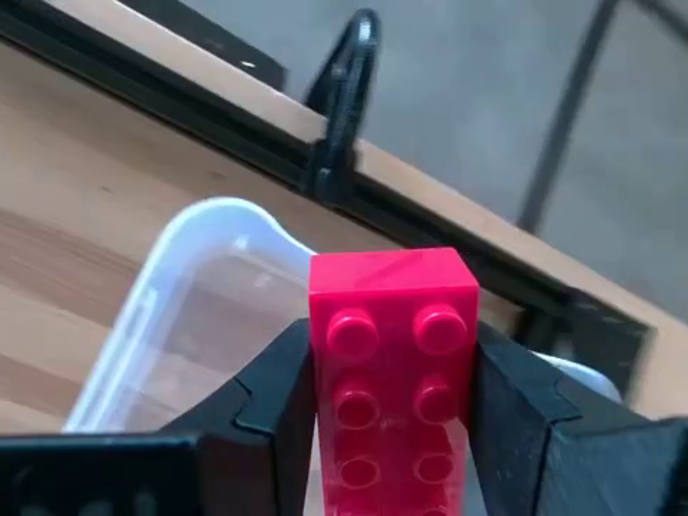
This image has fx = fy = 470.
I need the actual distance from the point at <250, 234> to the point at <453, 103>, not the on-screen one. Measure in cm. Format: JSON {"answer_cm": 113.9}
If I'm looking through this camera, how far away is the point at <625, 247>, in cm? Format: JSON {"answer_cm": 139.9}
Which is at a greater distance from the camera, the point at <250, 234> or the point at <453, 103>? Format: JSON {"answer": "point at <453, 103>"}
Can you see whether the point at <214, 298> or the point at <430, 121> is farther from the camera? Format: JSON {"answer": "point at <430, 121>"}
Tell me how far into the scene the point at <638, 367> sits, measured from the camera. Measure in cm. Format: JSON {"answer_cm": 26.8}
